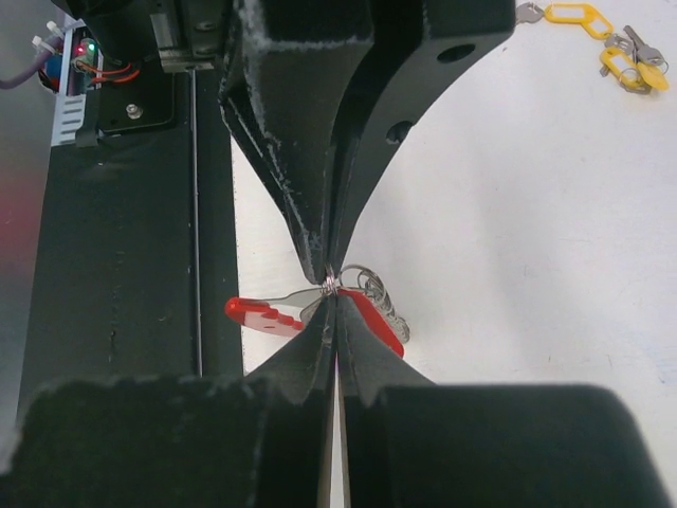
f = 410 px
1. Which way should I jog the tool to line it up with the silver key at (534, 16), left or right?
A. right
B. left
A. right
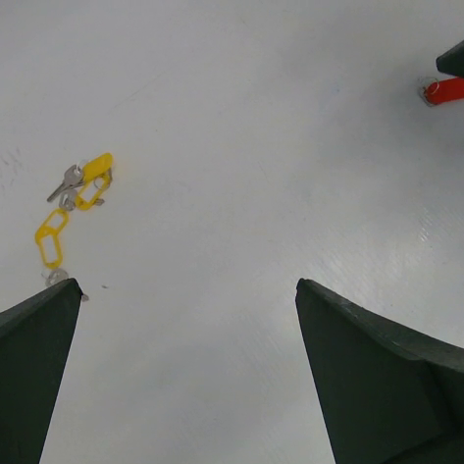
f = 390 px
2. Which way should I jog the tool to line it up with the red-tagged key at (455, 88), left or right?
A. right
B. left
A. right
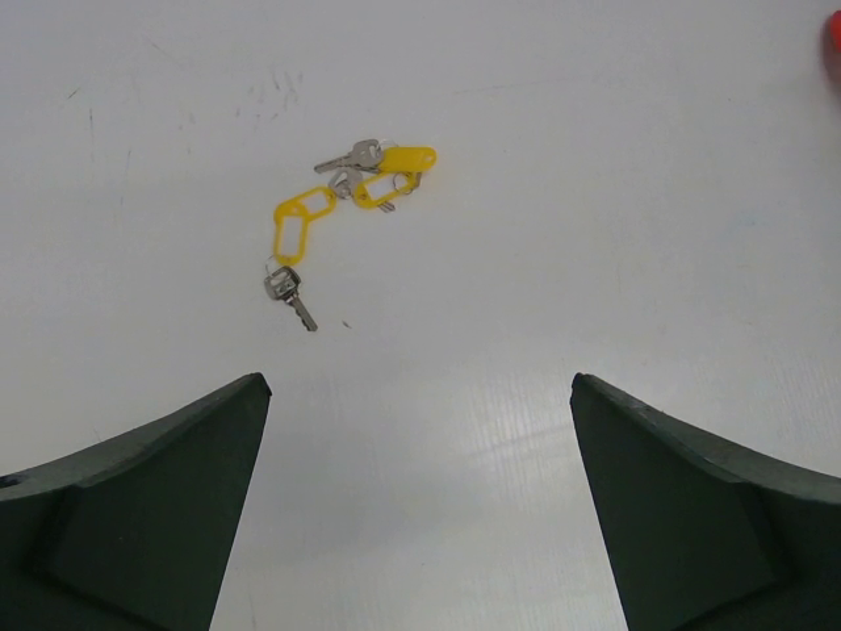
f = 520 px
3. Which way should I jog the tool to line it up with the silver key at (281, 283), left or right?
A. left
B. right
A. left
